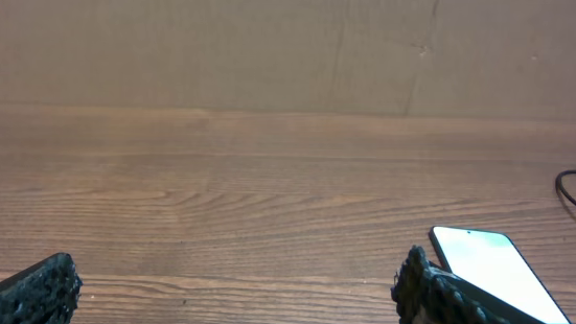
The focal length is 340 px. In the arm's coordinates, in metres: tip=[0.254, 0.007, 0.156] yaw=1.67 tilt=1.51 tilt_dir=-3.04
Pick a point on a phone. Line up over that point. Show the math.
Phone: at (480, 256)
Where the gripper would land: below the image
Offset right in the image ≈ 0.235 m
Offset up in the image ≈ 0.166 m
Image right, in the arm's axes = (cos(yaw), sin(yaw)) = (cos(1.67), sin(1.67)) = (-0.099, 0.995)
Image up, in the arm's axes = (-sin(yaw), cos(yaw)) = (-0.995, -0.099)
Move = offset right × image right + offset up × image up = 0.235 × (-0.099, 0.995) + 0.166 × (-0.995, -0.099) = (-0.188, 0.217) m
Goal = tip + move = (0.254, 0.007) + (-0.188, 0.217) = (0.066, 0.224) m
Length of the move = √((-0.188)² + 0.217²) = 0.287 m
Lined up already (within 0.02 m)? 0.287 ≥ 0.02, so no
